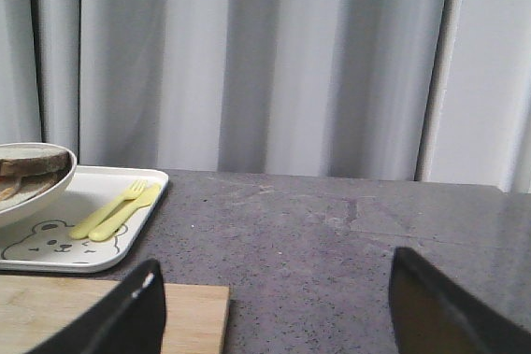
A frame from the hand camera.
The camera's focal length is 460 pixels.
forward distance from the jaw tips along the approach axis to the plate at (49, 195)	35.0 centimeters.
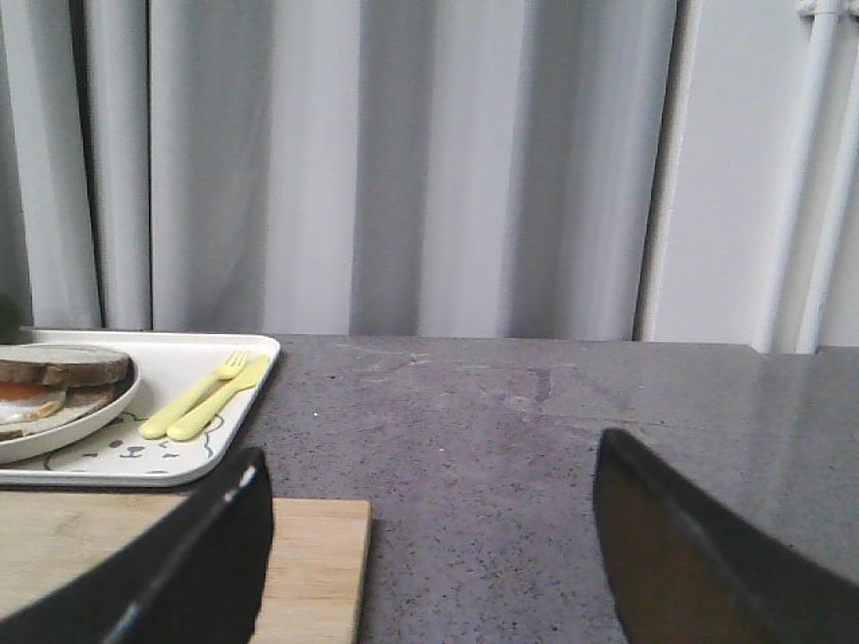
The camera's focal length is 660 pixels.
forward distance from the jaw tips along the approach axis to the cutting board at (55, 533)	21.0 centimeters.
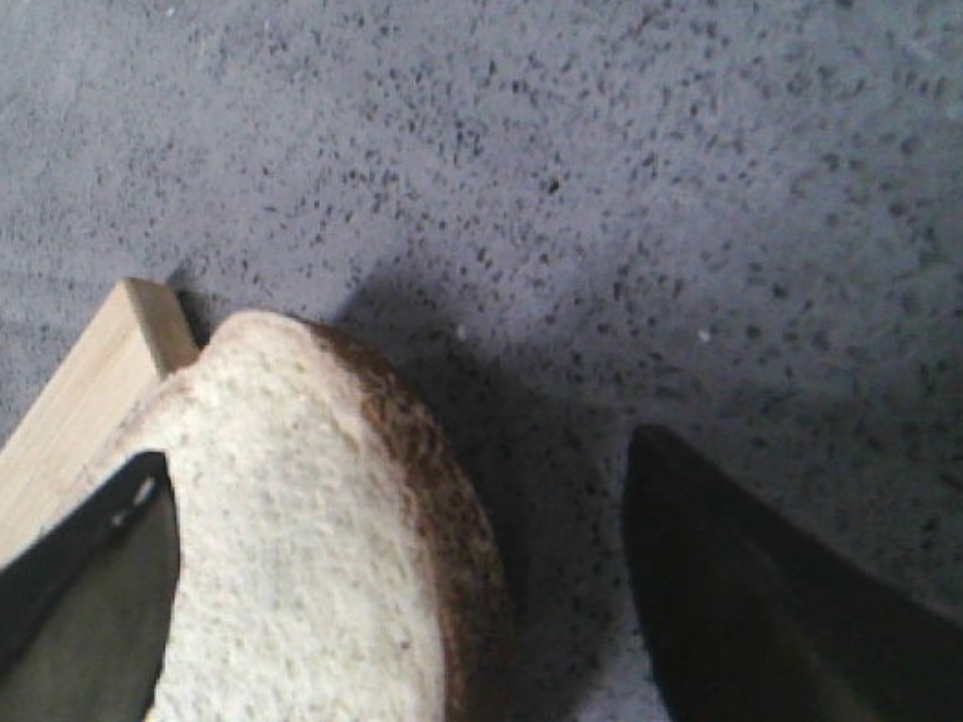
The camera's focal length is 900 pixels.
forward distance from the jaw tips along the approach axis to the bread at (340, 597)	2.1 centimeters.
